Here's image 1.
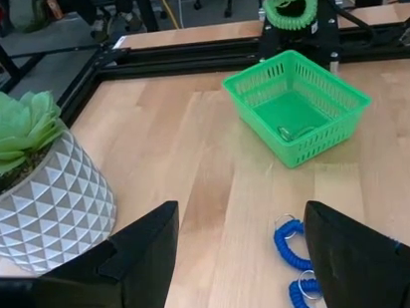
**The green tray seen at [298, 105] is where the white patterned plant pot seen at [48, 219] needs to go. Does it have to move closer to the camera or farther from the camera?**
Farther

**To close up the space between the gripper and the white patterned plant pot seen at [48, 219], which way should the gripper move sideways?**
Left

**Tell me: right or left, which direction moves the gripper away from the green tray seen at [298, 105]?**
Left

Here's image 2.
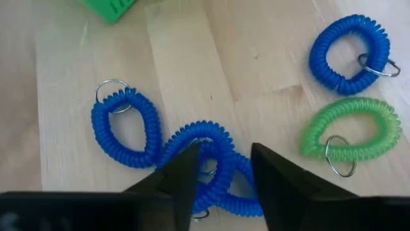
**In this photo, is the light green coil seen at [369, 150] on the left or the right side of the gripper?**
Right

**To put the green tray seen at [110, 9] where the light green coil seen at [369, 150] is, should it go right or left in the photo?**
Right

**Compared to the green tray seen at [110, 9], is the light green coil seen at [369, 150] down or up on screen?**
Down

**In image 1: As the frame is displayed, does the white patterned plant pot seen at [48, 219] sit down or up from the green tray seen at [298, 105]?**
Down

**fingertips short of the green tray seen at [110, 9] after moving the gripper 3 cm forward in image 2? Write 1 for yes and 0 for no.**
1

